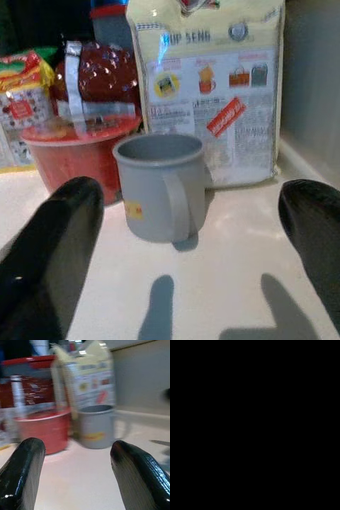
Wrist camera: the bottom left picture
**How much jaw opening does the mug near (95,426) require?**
76 millimetres.

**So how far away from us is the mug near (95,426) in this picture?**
339 millimetres.

